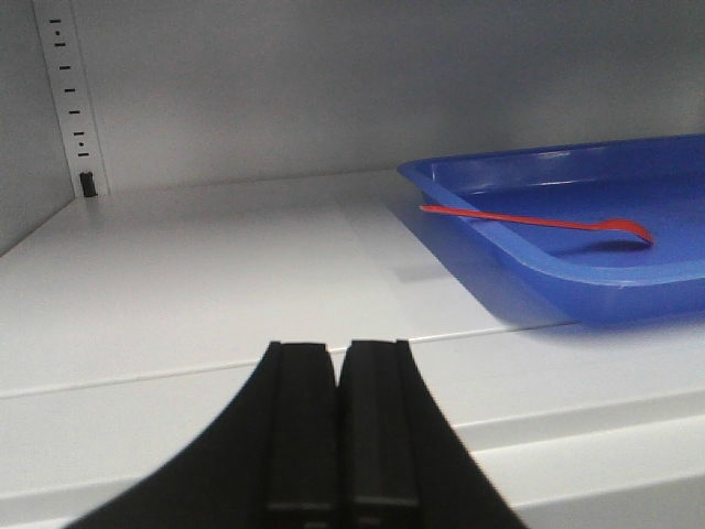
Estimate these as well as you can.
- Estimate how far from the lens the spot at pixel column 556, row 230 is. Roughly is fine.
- ~34 cm.
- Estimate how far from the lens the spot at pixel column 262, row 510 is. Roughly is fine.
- ~7 cm.
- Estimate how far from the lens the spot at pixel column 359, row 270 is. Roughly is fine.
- ~31 cm.
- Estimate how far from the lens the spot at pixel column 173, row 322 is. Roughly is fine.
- ~26 cm.
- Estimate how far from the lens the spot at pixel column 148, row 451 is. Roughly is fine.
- ~17 cm.
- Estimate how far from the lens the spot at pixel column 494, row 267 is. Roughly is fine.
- ~29 cm.
